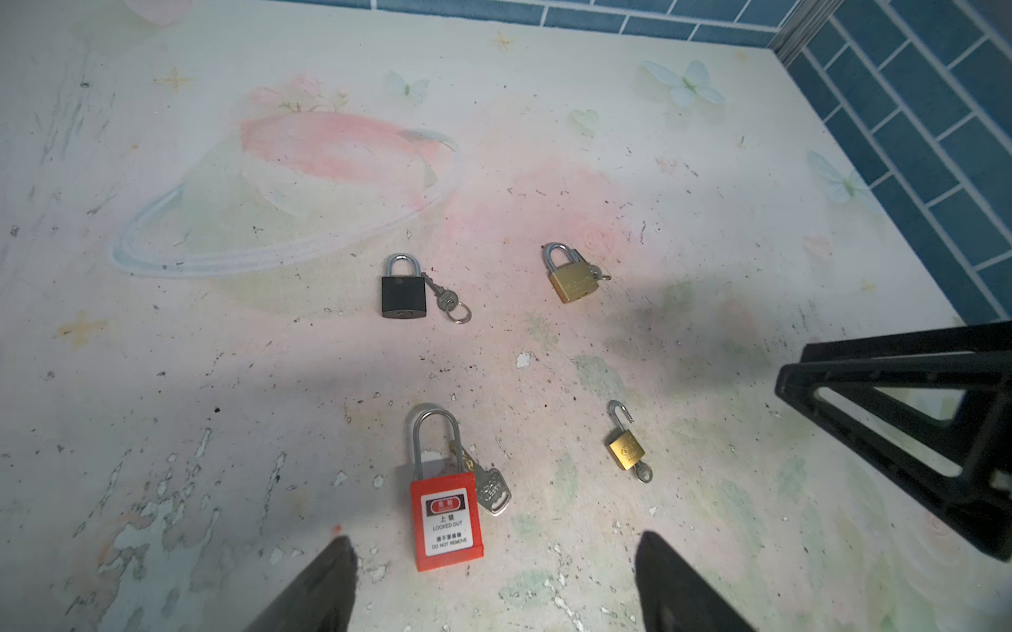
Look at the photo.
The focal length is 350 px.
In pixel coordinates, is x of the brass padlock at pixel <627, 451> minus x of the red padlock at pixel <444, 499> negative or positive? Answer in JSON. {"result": "positive"}
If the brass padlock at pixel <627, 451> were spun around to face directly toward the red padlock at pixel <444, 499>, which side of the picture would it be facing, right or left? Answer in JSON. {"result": "left"}
